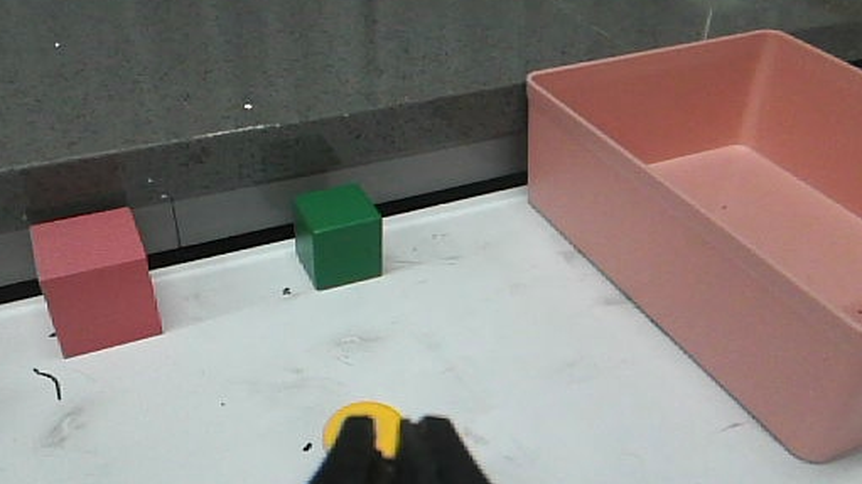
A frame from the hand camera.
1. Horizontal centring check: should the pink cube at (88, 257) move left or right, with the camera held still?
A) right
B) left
A)
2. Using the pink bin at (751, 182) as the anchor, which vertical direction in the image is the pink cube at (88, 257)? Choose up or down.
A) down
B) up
A)
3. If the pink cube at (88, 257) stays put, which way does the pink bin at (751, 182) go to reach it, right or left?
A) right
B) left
B)
